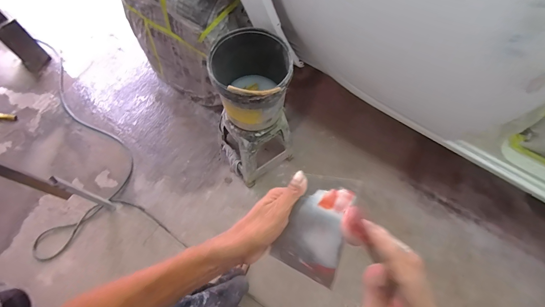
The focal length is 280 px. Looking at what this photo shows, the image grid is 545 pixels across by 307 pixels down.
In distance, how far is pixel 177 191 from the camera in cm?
158.3

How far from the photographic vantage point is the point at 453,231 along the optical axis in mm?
1341

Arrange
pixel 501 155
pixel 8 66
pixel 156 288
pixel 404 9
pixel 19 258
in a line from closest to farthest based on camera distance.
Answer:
pixel 156 288 < pixel 404 9 < pixel 501 155 < pixel 19 258 < pixel 8 66

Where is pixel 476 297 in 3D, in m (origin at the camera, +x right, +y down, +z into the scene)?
(0.977, 0.688, 1.357)

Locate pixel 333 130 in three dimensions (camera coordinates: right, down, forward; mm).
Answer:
(384, -147, 1759)

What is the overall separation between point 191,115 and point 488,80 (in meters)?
1.478

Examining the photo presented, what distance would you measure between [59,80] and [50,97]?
0.469 feet

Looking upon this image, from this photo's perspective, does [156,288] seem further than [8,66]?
No

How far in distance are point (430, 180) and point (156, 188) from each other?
1.541m

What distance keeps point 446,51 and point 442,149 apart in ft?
2.716

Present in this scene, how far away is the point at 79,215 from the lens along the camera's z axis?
4.916 ft

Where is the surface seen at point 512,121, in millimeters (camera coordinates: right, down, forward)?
(723, -98, 841)

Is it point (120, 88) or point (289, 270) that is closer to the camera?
point (289, 270)

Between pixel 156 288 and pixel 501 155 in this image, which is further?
pixel 501 155

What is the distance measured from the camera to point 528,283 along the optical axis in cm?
137.7

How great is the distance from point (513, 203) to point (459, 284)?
642 millimetres

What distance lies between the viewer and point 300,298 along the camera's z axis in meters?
1.371

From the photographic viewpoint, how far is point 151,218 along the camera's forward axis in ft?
5.013

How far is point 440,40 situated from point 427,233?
3.185 ft

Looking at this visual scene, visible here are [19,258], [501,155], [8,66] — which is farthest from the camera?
[8,66]

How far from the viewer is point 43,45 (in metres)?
1.769

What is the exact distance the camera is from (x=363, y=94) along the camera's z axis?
1.171 m

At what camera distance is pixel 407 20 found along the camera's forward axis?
0.874 meters
